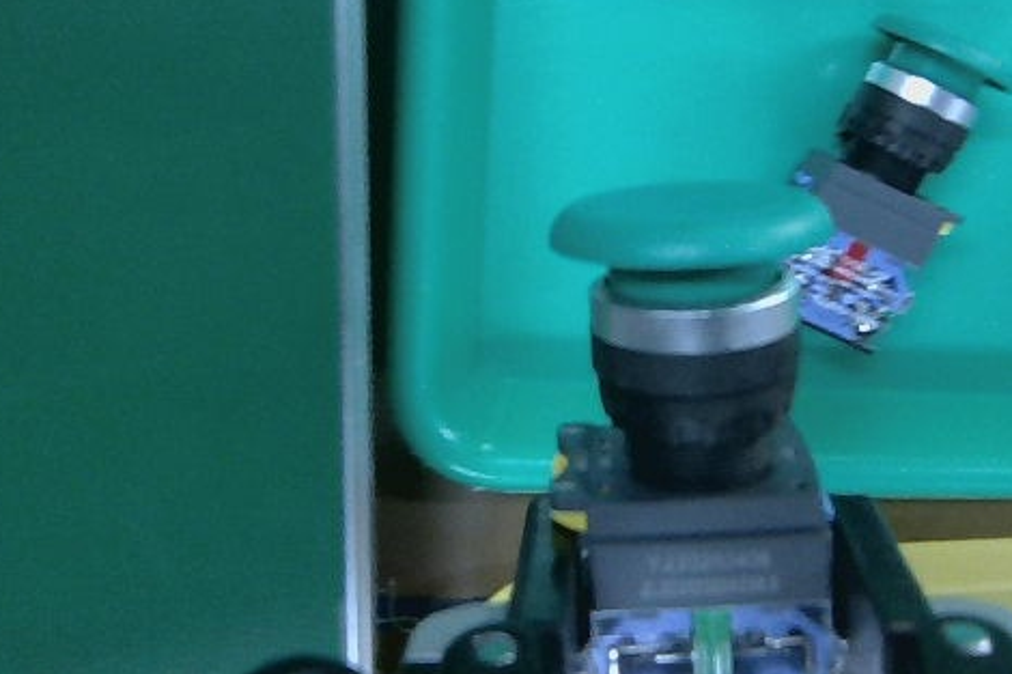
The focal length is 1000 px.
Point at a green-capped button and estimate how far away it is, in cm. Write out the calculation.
Location: (696, 244)
Endpoints: (552, 245), (814, 245)
Size in pixels = 814 - 552 = 262 px
True size: about 3.9 cm
Distance = focal length * true size / size in pixels = 1000 * 3.9 / 262 = 14.9 cm
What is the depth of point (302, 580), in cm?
20.1
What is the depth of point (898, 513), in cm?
27.1
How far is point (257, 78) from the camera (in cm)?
18.7
